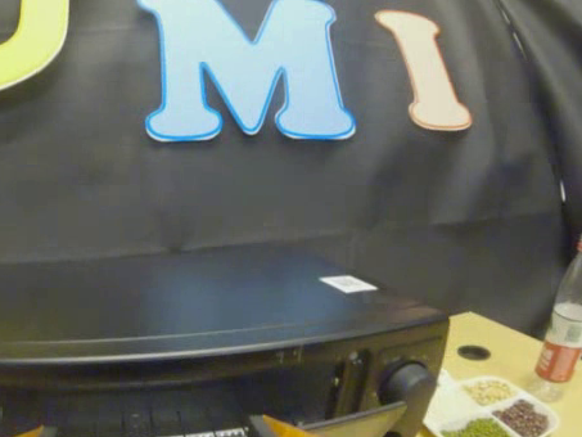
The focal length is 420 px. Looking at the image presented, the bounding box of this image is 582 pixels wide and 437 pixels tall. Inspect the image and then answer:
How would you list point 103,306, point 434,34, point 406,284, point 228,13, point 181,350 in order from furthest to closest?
point 434,34 > point 406,284 > point 228,13 > point 103,306 > point 181,350

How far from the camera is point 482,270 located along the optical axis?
33.42 inches

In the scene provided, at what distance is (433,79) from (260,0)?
0.41 m

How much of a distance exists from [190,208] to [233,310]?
36.7 centimetres

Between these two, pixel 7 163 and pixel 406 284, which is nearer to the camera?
pixel 7 163

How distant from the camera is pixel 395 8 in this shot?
82.5 centimetres

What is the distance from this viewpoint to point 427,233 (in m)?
0.78

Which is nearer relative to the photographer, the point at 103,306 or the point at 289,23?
the point at 103,306

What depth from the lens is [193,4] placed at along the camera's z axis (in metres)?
0.62

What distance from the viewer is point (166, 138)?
1.927 feet

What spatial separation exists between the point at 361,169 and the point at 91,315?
0.58 metres

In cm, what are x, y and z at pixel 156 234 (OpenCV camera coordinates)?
(-19.8, 2.7, 58.0)

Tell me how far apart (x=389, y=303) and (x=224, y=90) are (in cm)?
48.7

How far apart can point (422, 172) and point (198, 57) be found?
0.48 meters

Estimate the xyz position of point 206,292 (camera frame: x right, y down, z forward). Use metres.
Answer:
(-0.064, 0.064, 0.306)

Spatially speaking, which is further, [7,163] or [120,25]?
[120,25]

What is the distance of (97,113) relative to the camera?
1.772 ft

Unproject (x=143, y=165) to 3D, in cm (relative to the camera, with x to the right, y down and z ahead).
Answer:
(-21.3, -9.2, 57.1)

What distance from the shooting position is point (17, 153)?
48.5 cm

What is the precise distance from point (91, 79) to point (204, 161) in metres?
0.23

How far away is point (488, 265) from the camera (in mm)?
857

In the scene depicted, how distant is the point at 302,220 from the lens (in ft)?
2.23

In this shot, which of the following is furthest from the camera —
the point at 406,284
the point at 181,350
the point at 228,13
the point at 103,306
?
the point at 406,284
